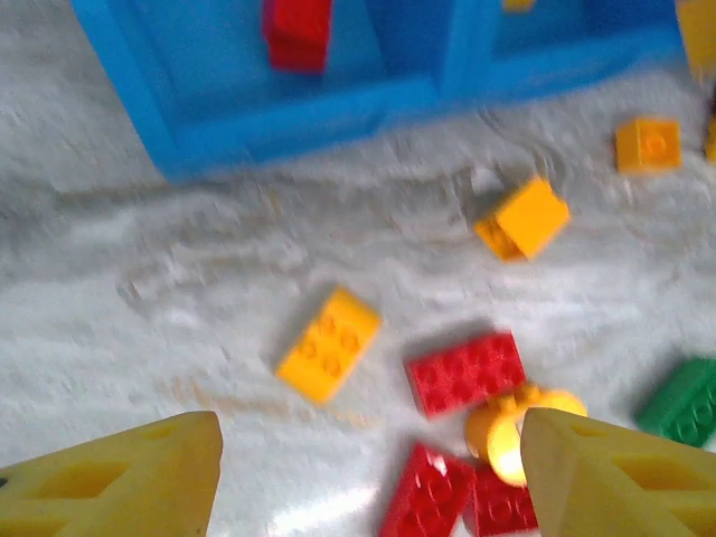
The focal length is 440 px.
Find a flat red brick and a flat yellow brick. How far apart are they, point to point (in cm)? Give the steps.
Flat red brick: at (464, 373), depth ≈ 24.8 cm
Flat yellow brick: at (327, 344), depth ≈ 23.7 cm
Difference in the image plane ≈ 7.9 cm
Depth difference = 24.8 − 23.7 = 1.1 cm
Distance = √(difference in the image plane² + depth difference²) = √(7.9² + 1.1²) = 8.0 cm
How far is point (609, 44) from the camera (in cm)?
24.0
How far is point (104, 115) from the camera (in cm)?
24.4
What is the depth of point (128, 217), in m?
0.241
